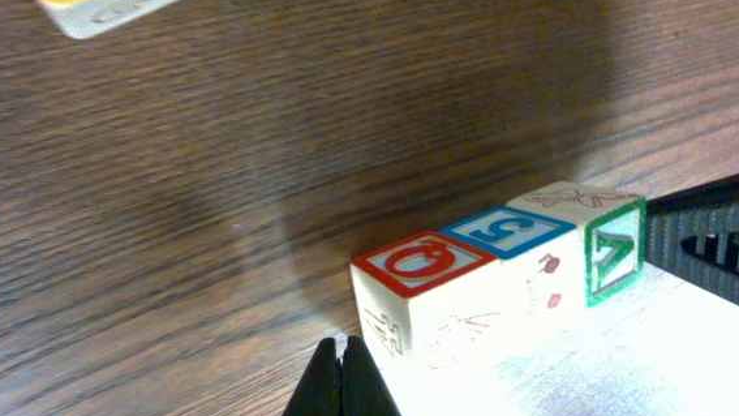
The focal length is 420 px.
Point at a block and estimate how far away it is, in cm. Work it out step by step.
Location: (606, 213)
Opposite edges: (559, 181), (636, 278)
Span in the image = sqrt((636 - 559)**2 + (278 - 181)**2) = 124 px
Real span ~ 4.0 cm
Distance = focal length * real span / span in the image = 420 * 4.0 / 124 = 13.5 cm
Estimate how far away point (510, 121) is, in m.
0.141
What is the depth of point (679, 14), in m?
0.171
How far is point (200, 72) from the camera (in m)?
0.096
